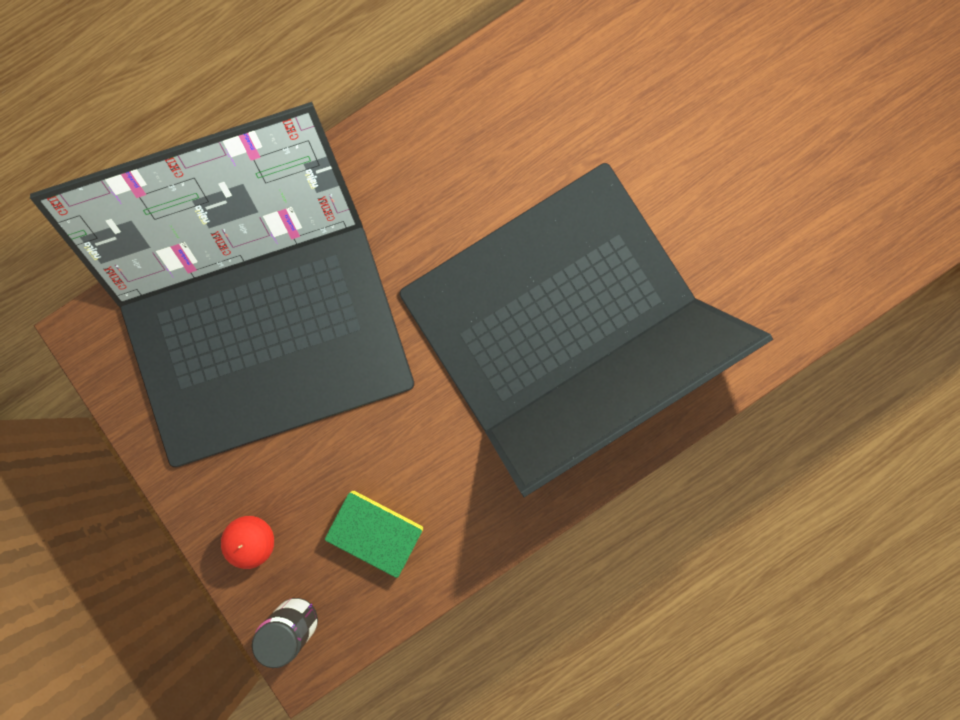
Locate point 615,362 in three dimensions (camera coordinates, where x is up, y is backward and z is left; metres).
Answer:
(-0.003, -1.243, -0.183)

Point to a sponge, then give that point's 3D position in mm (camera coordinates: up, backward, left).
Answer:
(374, 533), at (-236, -1251, 143)

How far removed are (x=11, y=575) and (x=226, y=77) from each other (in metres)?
1.166

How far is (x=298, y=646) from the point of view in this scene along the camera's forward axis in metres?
1.150

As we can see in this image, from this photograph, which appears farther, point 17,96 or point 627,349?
point 17,96

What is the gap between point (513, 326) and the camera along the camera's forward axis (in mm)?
1283

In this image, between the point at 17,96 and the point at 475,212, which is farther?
the point at 17,96

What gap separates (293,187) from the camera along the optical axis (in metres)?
1.202

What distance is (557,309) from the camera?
128.4cm

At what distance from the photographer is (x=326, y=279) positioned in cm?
128.6

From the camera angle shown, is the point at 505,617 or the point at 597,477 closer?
the point at 597,477

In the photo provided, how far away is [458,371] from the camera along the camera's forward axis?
4.202 feet

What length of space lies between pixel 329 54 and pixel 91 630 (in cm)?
128.0

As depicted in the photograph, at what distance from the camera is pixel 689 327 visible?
1.215 meters

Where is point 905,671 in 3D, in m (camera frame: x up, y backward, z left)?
(-0.669, -1.975, -0.914)

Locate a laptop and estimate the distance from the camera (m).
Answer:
[571, 328], 1.282 m

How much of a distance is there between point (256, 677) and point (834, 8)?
1.673m

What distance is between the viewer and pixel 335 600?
1277mm

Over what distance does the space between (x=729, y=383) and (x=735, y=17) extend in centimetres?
52.4
